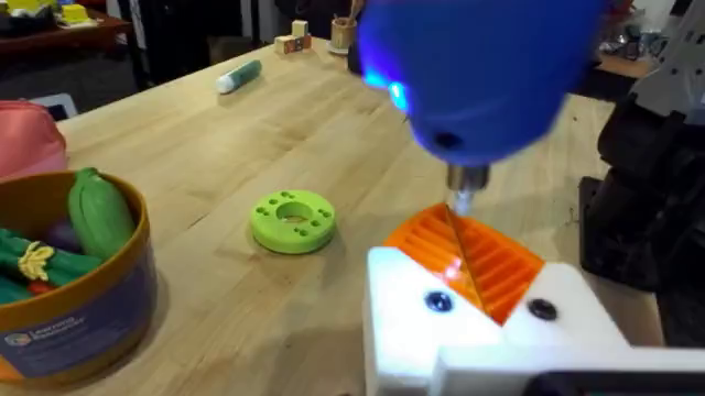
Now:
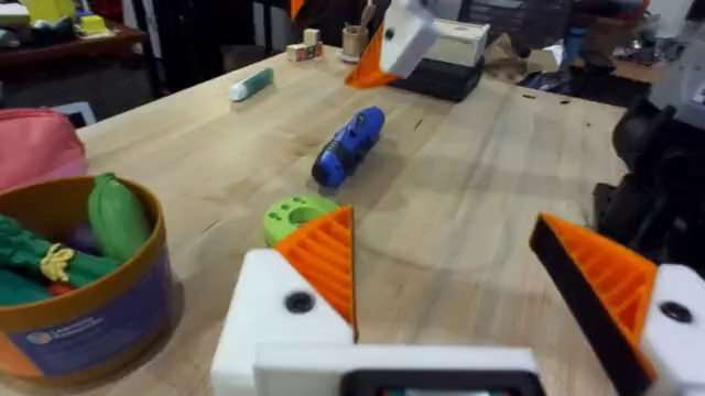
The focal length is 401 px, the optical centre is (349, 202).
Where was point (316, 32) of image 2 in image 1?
[304, 24]
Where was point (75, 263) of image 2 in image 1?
[55, 261]
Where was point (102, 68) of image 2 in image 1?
[85, 59]
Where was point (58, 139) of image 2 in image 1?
[38, 132]
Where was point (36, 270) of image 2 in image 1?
[15, 269]
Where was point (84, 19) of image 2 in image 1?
[65, 8]
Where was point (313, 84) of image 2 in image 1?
[301, 76]
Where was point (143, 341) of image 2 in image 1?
[127, 340]
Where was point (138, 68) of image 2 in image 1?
[122, 59]
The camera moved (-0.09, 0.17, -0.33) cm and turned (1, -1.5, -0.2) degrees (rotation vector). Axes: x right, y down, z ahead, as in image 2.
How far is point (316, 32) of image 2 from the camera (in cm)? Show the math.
Match in image 1: (304, 24)
Lens distortion: small
With the camera's turn undone = (304, 24) rotated by (-1, 1.5, 0.2) degrees = (316, 33)
Disparity in y = 33 - 32 = 1 px, too small to triangulate
Estimated depth: about 94.9 cm
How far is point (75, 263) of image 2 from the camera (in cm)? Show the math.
Match in image 1: (55, 261)
Lens distortion: small
With the camera's turn undone = (55, 261) rotated by (-1, 1.5, 0.2) degrees = (70, 266)
Disparity in x = 70 - 75 = -5 px, too small to triangulate
Estimated depth: about 26.3 cm
